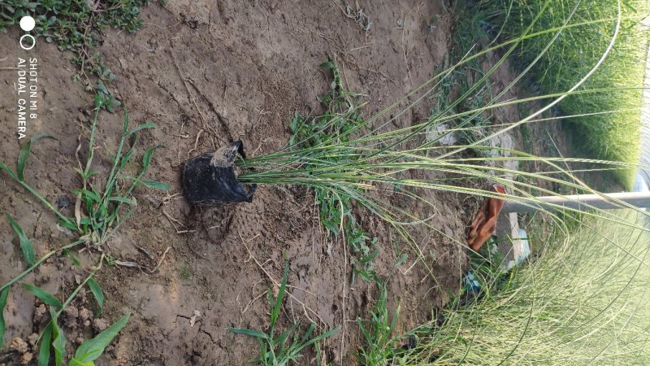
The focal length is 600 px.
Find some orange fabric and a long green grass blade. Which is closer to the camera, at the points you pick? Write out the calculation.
Orange fabric: pixel (485, 220), depth ≈ 170.0 cm
Long green grass blade: pixel (23, 241), depth ≈ 75.7 cm
Compare the depths: 75.7 < 170.0
Closer to the camera: long green grass blade
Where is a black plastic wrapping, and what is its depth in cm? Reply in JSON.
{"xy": [215, 178], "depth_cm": 88.5}
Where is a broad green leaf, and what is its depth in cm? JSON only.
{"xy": [99, 342], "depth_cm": 80.2}
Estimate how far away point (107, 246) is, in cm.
84.3
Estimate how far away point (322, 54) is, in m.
1.253
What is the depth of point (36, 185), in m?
0.789
